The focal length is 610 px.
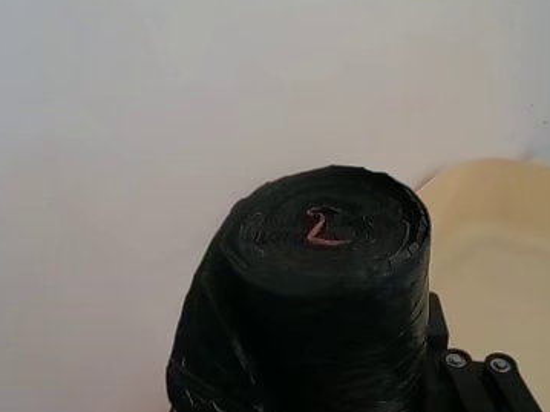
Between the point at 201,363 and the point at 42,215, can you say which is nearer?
the point at 201,363

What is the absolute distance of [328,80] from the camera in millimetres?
471

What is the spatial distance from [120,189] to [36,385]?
0.119 m

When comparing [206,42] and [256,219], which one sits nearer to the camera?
[256,219]

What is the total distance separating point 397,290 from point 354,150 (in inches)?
15.91

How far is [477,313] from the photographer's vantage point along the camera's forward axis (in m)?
0.504

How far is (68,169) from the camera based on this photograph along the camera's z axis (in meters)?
0.332

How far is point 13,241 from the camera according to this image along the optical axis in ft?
1.038

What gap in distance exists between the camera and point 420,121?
22.88 inches

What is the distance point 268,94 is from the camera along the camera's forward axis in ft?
1.399

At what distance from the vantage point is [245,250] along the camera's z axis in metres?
0.125

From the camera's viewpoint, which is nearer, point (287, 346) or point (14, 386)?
point (287, 346)

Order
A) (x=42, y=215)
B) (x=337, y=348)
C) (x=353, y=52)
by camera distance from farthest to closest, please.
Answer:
(x=353, y=52), (x=42, y=215), (x=337, y=348)

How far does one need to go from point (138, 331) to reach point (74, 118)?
0.456ft

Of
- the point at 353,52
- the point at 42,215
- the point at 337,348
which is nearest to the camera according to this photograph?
the point at 337,348

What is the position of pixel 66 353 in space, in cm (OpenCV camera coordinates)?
(-11.8, 8.5, 35.1)

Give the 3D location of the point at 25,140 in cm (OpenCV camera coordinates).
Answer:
(-12.2, -3.2, 31.2)

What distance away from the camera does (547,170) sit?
1.779ft

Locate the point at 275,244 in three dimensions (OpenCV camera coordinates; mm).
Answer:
(0, 8, 126)

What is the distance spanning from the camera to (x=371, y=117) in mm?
522

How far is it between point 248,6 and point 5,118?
16.8 centimetres

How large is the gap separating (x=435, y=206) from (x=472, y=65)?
166mm

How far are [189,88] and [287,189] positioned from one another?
0.251 m
